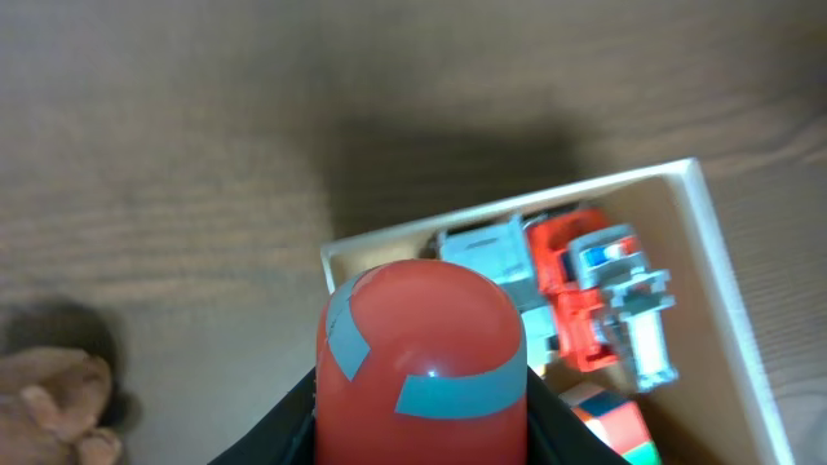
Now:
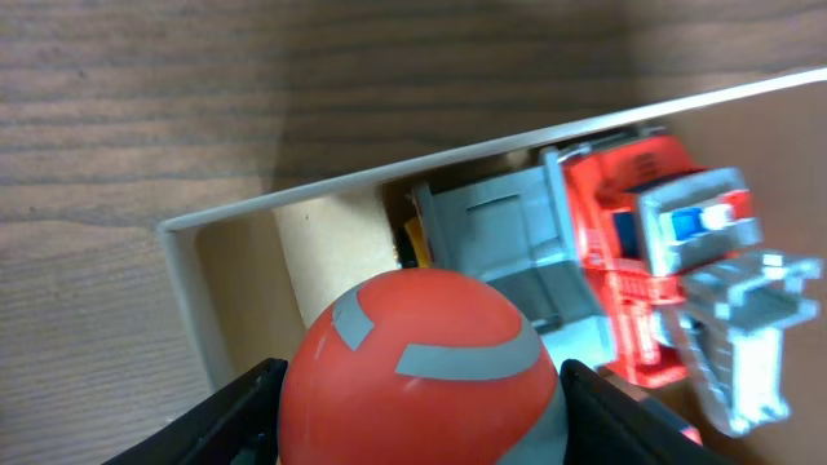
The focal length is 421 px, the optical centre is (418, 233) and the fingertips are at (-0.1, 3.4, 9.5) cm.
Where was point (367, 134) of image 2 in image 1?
[395, 213]
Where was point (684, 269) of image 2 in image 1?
[599, 283]
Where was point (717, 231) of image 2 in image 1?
[618, 260]
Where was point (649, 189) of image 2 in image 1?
[576, 237]
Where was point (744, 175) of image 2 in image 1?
[634, 227]
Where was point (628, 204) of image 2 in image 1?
[564, 247]
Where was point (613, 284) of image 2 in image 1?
[564, 302]
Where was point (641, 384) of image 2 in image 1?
[587, 369]
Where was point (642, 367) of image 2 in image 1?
[587, 357]
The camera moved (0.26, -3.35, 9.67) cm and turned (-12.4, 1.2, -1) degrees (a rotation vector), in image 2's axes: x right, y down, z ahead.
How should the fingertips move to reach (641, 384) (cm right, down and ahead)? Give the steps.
Same point in image 1: (587, 369)
Lens distortion: small
Corrected for the turn = (587, 369) rotated by (12.4, -1.2, 1) degrees = (568, 276)
Shift in y = 276 - 384 = -108 px
Pixels from centre = 276 - 233 = 43 px
Depth = (focal length * move down - pixels from centre * move ahead) / shift = (421 * (-3.35) - 43 * 9.67) / (-108) = (-1410.35 - 415.81) / (-108) = -1826.16 / (-108) = 16.9 cm
Right of the camera = (x - centre x) * depth / focal length = (641 - 418) * 16.9 / 421 = 9.0 cm
Down from the camera = (y - centre y) * depth / focal length = (384 - 233) * 16.9 / 421 = 6.1 cm
Offset = (right, down, depth) - fingertips = (9.0, 6.1, 16.9) - (-0.1, 3.4, 9.5) = (9.1, 2.7, 7.4) cm
Between the fingers? no
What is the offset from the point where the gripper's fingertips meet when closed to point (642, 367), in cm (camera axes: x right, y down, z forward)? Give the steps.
Same point in image 1: (587, 357)
Lens distortion: small
Corrected for the turn = (587, 357) rotated by (12.4, -1.2, 1) degrees = (569, 265)
Shift in y = 265 - 367 = -102 px
Pixels from centre = 265 - 233 = 32 px
Depth = (focal length * move down - pixels from centre * move ahead) / shift = (421 * (-3.35) - 32 * 9.67) / (-102) = (-1410.35 - 309.44) / (-102) = -1719.79 / (-102) = 16.9 cm
Right of the camera: about 9.1 cm
Down from the camera: about 5.5 cm
Offset = (right, down, depth) - fingertips = (9.1, 5.5, 16.9) - (-0.1, 3.4, 9.5) = (9.2, 2.1, 7.4) cm
Between the fingers? no
